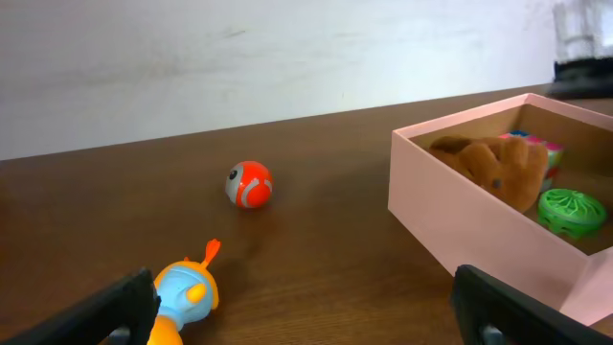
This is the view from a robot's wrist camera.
Q1. How far are the fingers' ends from the box located at column 471, row 230? Reply in plain English.
A1. That's about 194mm.

Q2. Distance from the jaw tips to the blue-and-orange toy located at column 186, row 286 along the approach axis? Reply in plain English.
A2. Close to 109mm.

Q3. In the wrist camera image, what side-to-side and up-down translation aligns the tool tip with the blue-and-orange toy located at column 186, row 286? Reply in plain English.
A3. Slide 97mm left and 115mm down.

Q4. Tell me the sideways offset of the plush located at column 501, row 163 relative to the end effector. Reply in plain English.
A4. 194mm right or so.

